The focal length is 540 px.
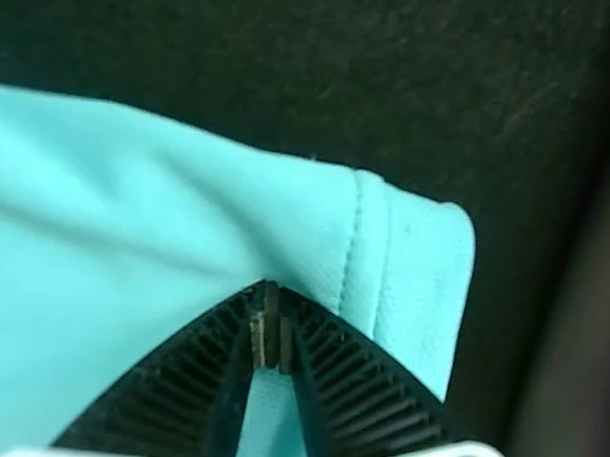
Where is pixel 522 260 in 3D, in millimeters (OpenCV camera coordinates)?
(54, 8, 135)

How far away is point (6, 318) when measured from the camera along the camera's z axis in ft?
0.394

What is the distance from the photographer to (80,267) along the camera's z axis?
4.77 inches

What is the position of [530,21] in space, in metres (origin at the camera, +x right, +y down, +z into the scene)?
(0.054, -0.050, 0.130)

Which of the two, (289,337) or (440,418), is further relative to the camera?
(289,337)

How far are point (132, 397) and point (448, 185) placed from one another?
0.277 ft

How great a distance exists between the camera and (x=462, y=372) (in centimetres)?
13.7

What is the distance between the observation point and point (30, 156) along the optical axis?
115 millimetres

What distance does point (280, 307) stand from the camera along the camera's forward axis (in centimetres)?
12.1

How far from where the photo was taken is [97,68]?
122 mm

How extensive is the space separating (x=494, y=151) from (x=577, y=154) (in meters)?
0.021

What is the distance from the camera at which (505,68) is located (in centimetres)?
13.1

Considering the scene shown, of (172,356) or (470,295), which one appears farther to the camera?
(470,295)

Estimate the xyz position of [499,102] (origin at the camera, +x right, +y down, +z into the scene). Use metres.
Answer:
(0.047, -0.031, 0.131)

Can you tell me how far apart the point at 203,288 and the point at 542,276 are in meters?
0.083

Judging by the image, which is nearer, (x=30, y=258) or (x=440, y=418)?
(x=440, y=418)

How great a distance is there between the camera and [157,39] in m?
0.123

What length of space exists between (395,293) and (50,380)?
80 mm

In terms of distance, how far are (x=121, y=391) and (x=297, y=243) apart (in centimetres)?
4.8

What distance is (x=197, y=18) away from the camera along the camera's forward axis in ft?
0.404
